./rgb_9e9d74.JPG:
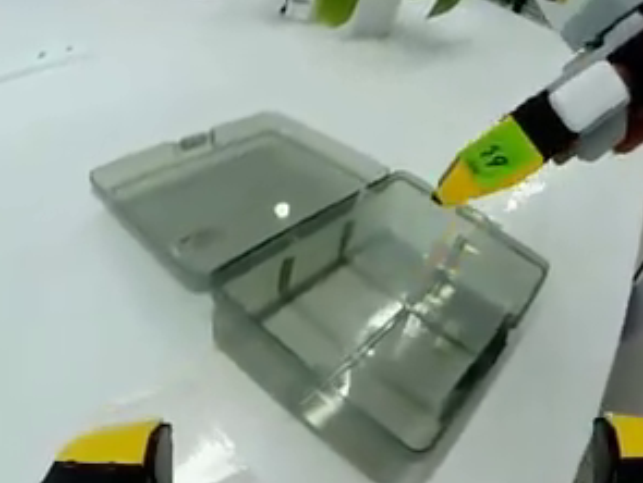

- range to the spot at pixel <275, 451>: 18.6 cm
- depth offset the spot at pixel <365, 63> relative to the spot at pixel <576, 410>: 34.8 cm
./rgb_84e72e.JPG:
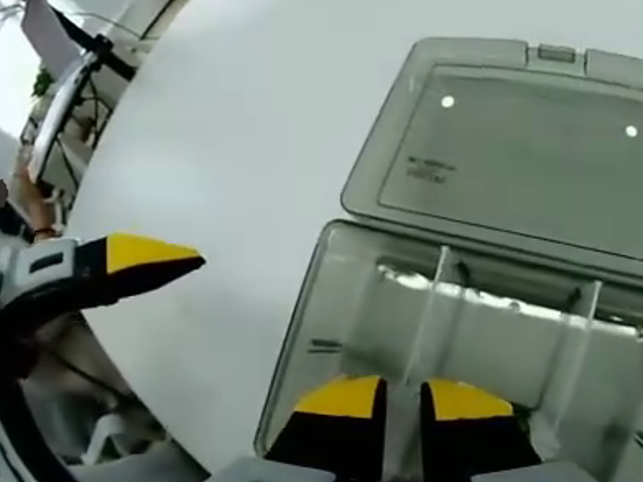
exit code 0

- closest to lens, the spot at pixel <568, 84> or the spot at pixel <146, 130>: the spot at pixel <568, 84>
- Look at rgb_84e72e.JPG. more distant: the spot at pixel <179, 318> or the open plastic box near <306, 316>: the spot at pixel <179, 318>
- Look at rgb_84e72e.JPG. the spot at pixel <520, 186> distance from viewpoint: 12.6 cm
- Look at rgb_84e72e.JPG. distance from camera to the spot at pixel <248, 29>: 35.4 cm
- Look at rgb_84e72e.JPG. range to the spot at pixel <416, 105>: 16.4 cm
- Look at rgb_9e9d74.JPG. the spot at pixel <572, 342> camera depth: 27.0 cm
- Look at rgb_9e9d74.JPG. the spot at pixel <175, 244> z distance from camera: 22.6 cm
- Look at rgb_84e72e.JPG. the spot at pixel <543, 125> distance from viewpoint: 12.9 cm
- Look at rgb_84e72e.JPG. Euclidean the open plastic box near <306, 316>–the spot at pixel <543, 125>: 13.7 cm
